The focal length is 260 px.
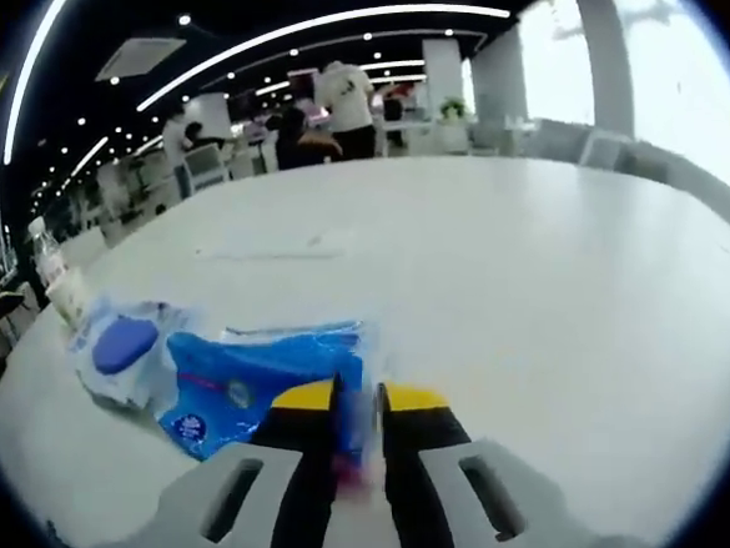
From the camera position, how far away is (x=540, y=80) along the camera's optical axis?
2.183m

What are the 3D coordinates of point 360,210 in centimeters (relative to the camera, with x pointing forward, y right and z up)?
(38.3, -0.7, 9.4)

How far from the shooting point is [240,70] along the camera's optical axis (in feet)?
11.236

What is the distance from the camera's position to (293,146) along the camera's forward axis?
2099 mm

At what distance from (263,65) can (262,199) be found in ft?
16.889

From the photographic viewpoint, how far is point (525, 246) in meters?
0.243

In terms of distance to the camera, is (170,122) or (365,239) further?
(170,122)

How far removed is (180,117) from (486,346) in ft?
12.478

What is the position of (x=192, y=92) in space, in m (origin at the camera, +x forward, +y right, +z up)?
(3.369, -3.278, 3.459)

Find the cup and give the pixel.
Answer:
[71,300]

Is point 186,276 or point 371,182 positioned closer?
point 186,276

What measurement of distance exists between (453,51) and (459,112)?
9.002ft

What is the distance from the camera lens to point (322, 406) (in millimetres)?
86

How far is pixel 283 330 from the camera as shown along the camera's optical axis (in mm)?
187

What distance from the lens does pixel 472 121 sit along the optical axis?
230.2 cm

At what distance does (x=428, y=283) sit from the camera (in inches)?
8.40

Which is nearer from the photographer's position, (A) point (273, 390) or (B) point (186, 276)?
(A) point (273, 390)

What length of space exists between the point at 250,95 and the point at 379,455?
354.5cm
